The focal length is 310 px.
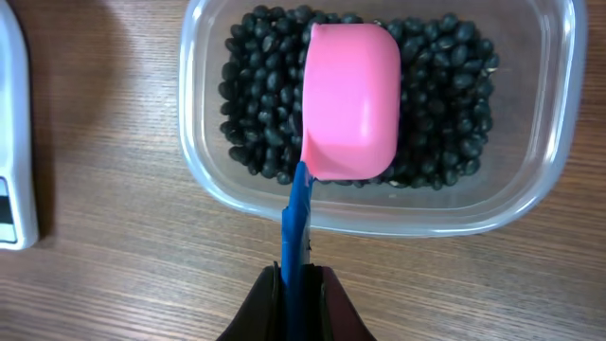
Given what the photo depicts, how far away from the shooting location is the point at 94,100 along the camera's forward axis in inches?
9.26

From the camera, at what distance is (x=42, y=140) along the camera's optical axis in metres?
0.249

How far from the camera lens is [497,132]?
0.594 ft

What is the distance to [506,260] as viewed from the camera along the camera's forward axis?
0.611 feet

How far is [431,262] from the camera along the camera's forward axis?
0.641 feet

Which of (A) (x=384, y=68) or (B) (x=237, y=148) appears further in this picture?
(B) (x=237, y=148)

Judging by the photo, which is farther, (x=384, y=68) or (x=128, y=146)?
(x=128, y=146)

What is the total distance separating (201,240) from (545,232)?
0.737 ft

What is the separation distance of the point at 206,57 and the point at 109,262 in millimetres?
196

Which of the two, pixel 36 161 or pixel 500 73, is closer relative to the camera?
pixel 500 73

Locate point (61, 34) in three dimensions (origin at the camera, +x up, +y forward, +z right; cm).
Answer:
(10.5, 23.6, -18.5)

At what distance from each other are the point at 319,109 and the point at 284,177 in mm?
53

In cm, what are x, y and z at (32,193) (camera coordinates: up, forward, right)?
(-1.9, 24.5, -21.6)

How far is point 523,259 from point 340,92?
0.522 feet

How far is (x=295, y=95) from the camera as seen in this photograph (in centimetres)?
15.8

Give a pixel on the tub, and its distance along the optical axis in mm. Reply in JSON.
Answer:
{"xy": [516, 180], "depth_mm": 122}

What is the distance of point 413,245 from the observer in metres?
0.197

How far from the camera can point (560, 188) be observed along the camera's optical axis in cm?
17.7
